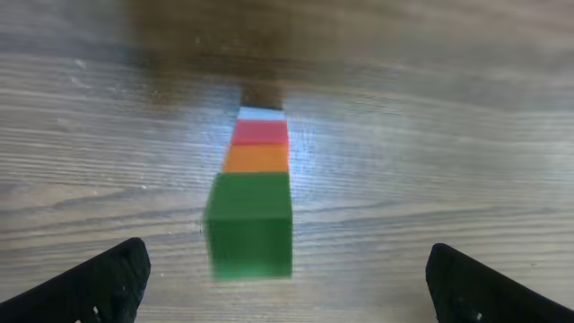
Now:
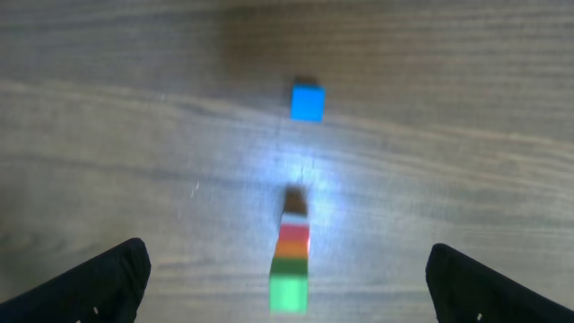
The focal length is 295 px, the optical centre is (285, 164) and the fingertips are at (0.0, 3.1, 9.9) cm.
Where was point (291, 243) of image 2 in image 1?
[257, 147]
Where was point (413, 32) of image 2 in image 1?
out of view
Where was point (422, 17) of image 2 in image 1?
out of view
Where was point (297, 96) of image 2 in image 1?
out of view
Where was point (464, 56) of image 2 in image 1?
out of view
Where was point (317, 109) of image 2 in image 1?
out of view
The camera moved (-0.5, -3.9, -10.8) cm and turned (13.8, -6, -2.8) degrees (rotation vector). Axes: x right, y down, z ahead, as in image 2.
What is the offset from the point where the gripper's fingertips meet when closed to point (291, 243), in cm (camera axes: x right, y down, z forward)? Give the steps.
Same point in image 1: (257, 147)
Lens distortion: small
Corrected for the turn = (257, 147) rotated by (-13.8, 6, 2.8) degrees = (287, 218)
Parallax in y = 218 - 243 = -25 px
Pixels from centre = 218 - 164 = 54 px
Depth = (focal length · move down - pixels from centre · move ahead) / parallax = (295 · (-3.9) - 54 · (-10.8)) / (-25) = (-1150.5 - (-583.2)) / (-25) = -567.3 / (-25) = 22.7 cm
Right of the camera = (x - centre x) · depth / focal length = (291 - 285) · 22.7 / 295 = 0.5 cm
Down from the camera = (y - centre y) · depth / focal length = (243 - 164) · 22.7 / 295 = 6.1 cm
Offset = (right, down, depth) - fingertips = (0.5, 6.1, 22.7) - (0.0, 3.1, 9.9) = (0.5, 3.0, 12.8) cm
Between the fingers? no
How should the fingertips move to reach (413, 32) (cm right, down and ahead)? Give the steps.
Same point in image 1: out of view, so can't triangulate
Estimated depth ≈ 25.0 cm
Right of the camera ≈ 11.0 cm
Down from the camera ≈ -11.3 cm
Offset = (right, down, depth) - fingertips = (11.0, -11.3, 25.0) - (0.0, 3.1, 9.9) = (11.0, -14.4, 15.1) cm
Between the fingers? no
